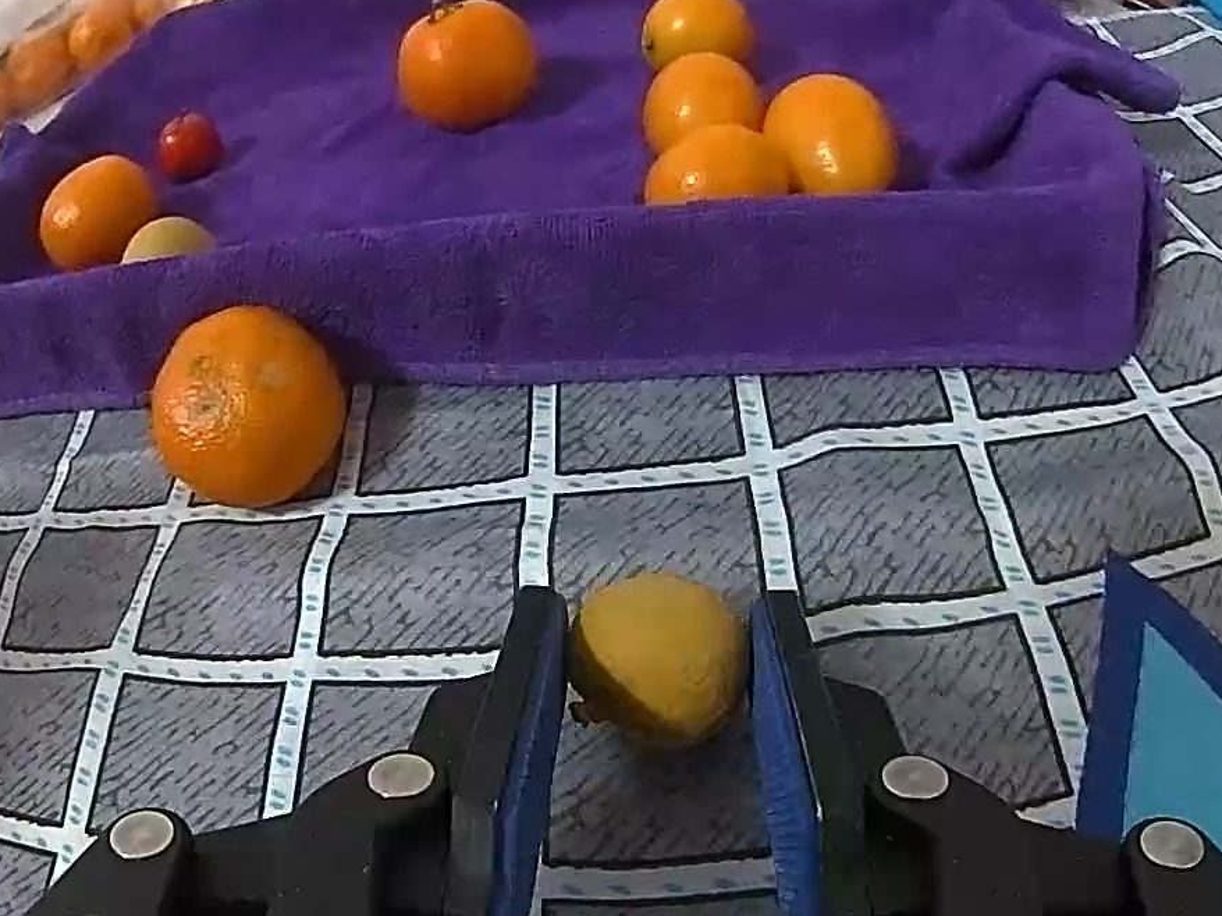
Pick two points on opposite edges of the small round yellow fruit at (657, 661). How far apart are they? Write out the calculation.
Physical size ≈ 2.4 cm
Edge pixels: (648, 742), (667, 572)
Size in pixels = sqrt((667 - 648)^2 + (742 - 572)^2) = 171 px
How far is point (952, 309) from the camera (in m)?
0.162
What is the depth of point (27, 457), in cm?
18.1
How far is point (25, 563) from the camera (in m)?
0.158
